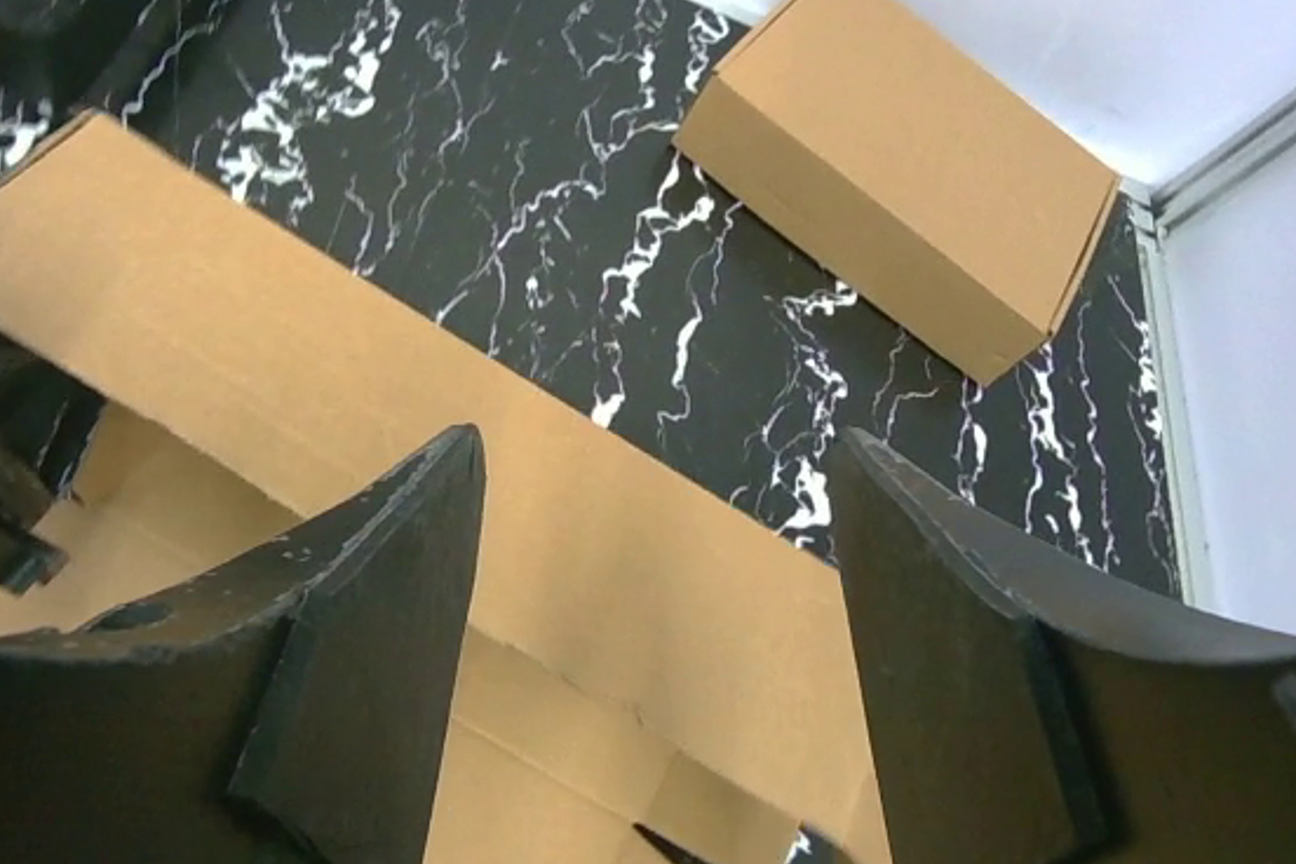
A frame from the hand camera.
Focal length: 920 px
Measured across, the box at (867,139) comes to 25.9 centimetres.
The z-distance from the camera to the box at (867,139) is 56.9 centimetres.
